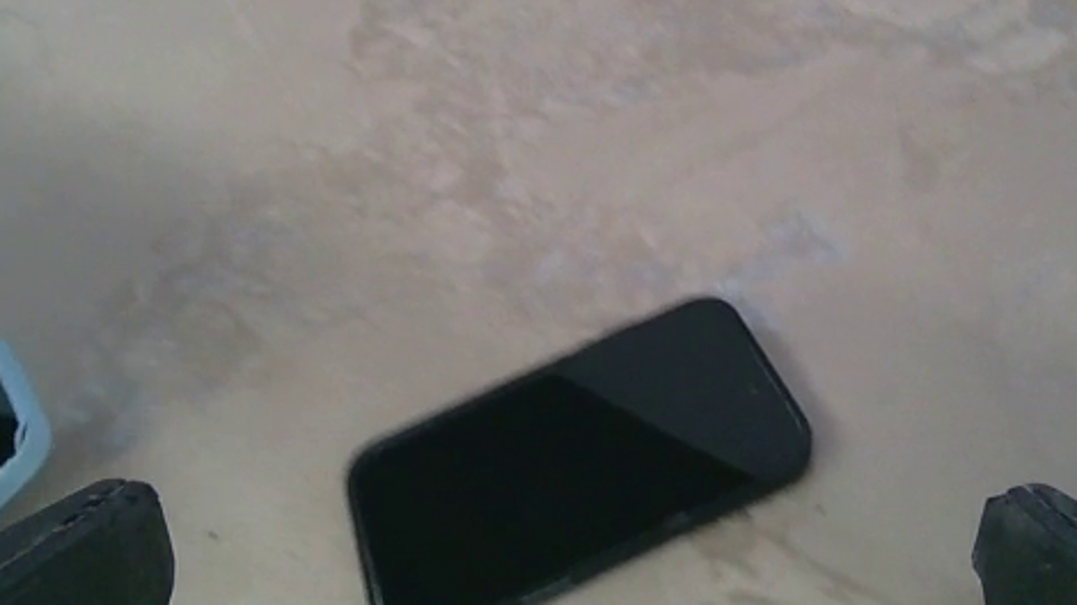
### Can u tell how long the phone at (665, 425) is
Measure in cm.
about 15.0 centimetres

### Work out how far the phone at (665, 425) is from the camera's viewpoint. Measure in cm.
about 30.0 centimetres

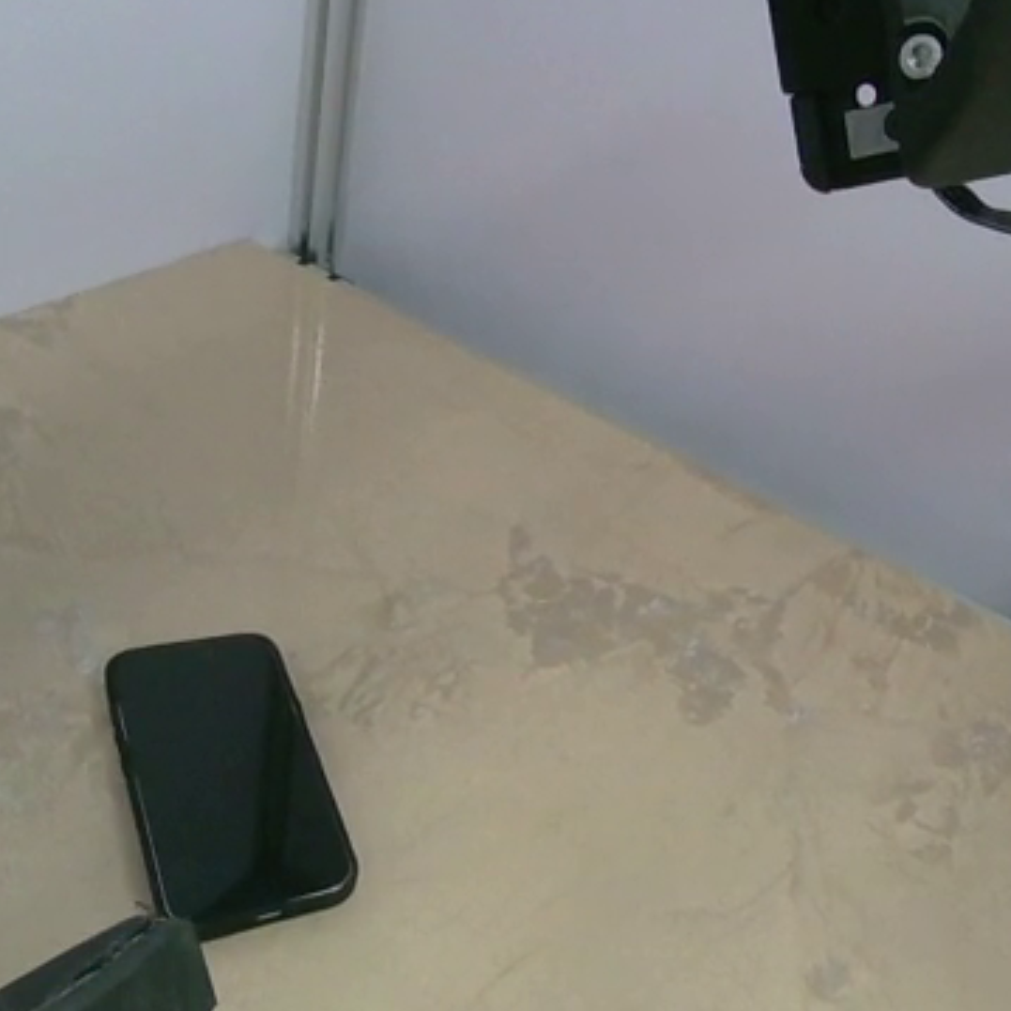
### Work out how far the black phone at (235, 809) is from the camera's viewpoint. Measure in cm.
about 44.7 centimetres

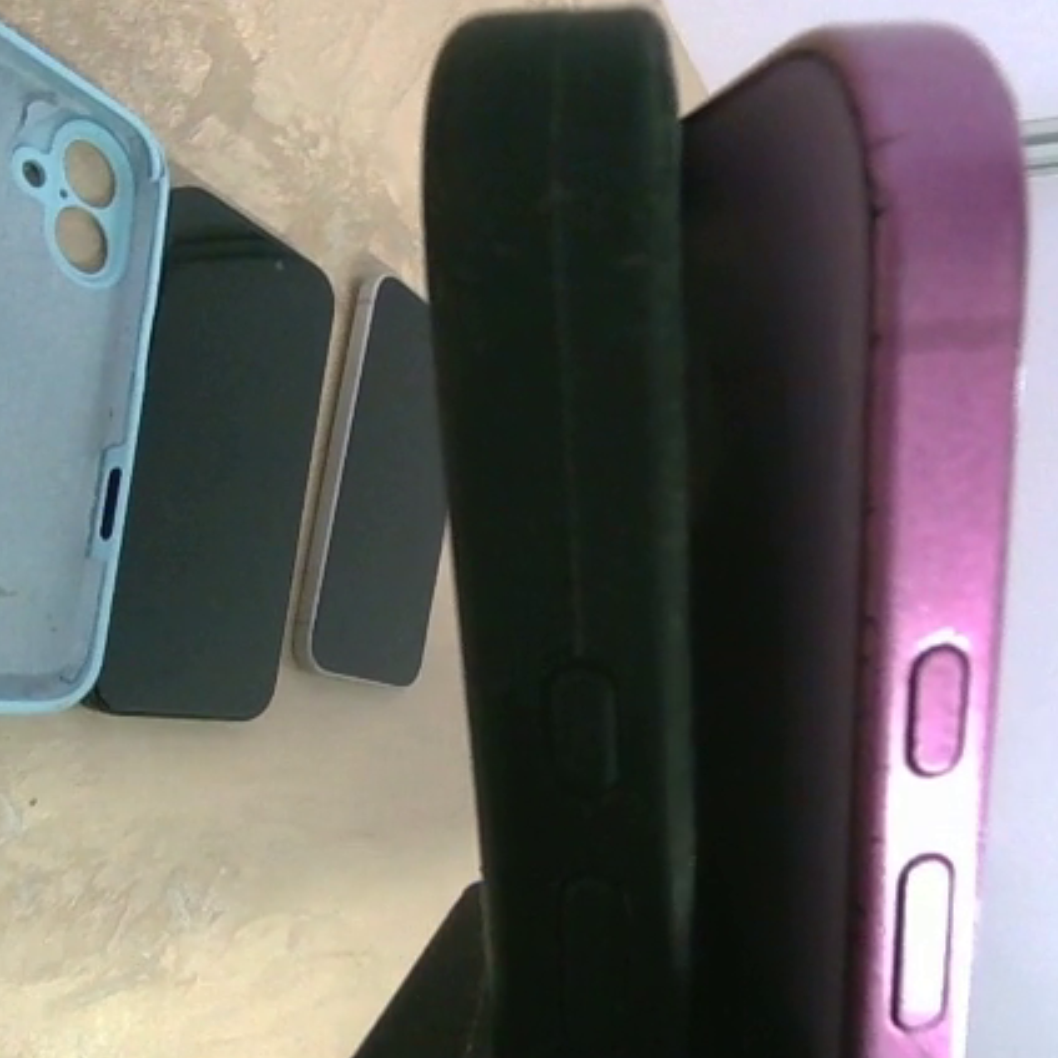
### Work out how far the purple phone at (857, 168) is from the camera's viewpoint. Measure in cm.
about 5.0 centimetres

